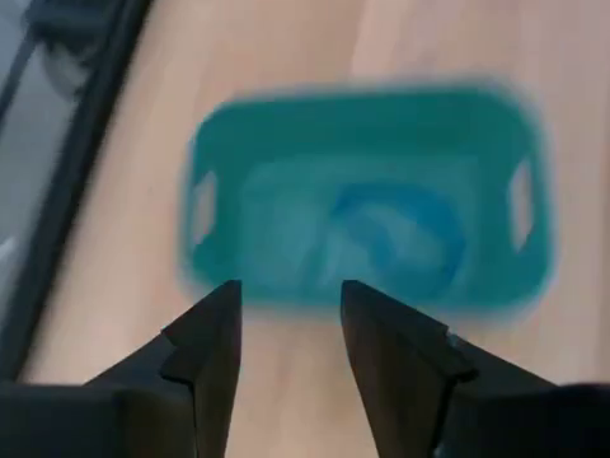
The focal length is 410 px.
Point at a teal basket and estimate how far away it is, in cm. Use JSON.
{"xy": [374, 186], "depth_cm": 23.2}
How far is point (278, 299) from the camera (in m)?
0.205
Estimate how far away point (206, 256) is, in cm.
20.0
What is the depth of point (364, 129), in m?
0.219
